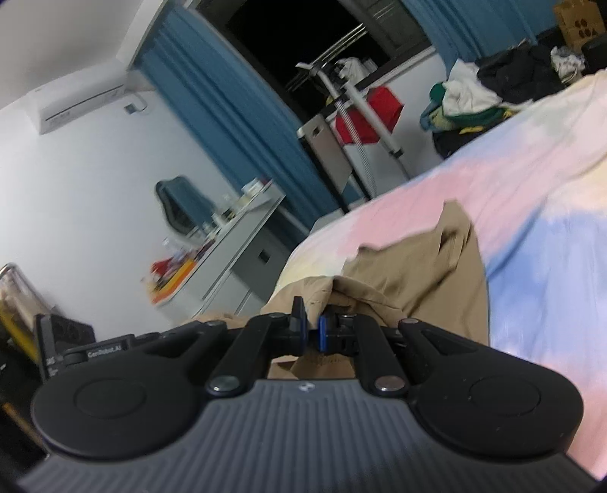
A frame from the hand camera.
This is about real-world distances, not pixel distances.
distance between pixel (442, 35) and pixel (435, 219)	1.4 m
farther item, pixel (218, 32) vs pixel (435, 219)	pixel (218, 32)
more distant: pixel (442, 35) or pixel (351, 13)	pixel (351, 13)
depth reading for pixel (92, 314)	1.2 m
pixel (156, 283) camera range	1.4 m
depth to pixel (335, 90)	1.2 m
straight-line distance pixel (218, 32) to pixel (156, 283)	1.9 m
dist pixel (92, 314) to pixel (335, 90)	1.7 m
